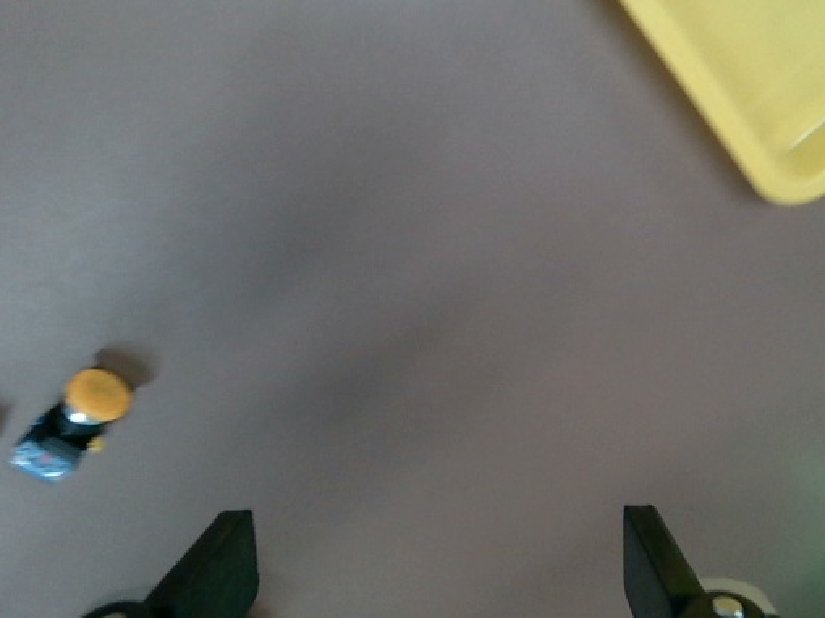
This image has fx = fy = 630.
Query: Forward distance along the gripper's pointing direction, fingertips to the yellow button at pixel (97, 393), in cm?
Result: 22.8
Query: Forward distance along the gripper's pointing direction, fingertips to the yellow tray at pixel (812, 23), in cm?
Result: 22.4
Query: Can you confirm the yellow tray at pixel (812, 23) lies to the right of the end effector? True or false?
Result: True
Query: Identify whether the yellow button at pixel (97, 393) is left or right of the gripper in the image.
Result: left
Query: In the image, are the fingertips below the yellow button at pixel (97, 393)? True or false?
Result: True
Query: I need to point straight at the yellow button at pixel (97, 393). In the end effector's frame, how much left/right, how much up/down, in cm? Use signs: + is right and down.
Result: -22.9, 3.1
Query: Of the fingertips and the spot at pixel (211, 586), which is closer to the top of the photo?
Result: The fingertips
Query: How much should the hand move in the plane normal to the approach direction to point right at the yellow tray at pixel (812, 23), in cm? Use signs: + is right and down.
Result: 20.9, -19.4
